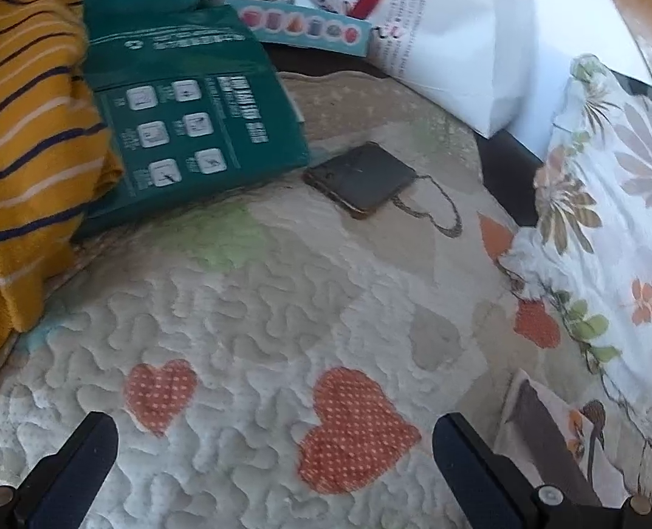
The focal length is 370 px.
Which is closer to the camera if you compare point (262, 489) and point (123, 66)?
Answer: Point (262, 489)
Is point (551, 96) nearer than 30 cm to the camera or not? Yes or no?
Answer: No
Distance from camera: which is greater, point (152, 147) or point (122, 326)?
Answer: Point (152, 147)
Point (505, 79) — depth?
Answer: Around 50.9 cm
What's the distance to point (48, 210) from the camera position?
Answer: Around 14.5 cm
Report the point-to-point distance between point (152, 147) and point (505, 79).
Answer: Around 54.3 cm
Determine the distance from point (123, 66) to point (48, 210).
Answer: Around 17.3 cm
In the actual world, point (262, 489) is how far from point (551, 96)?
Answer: Around 75.7 cm
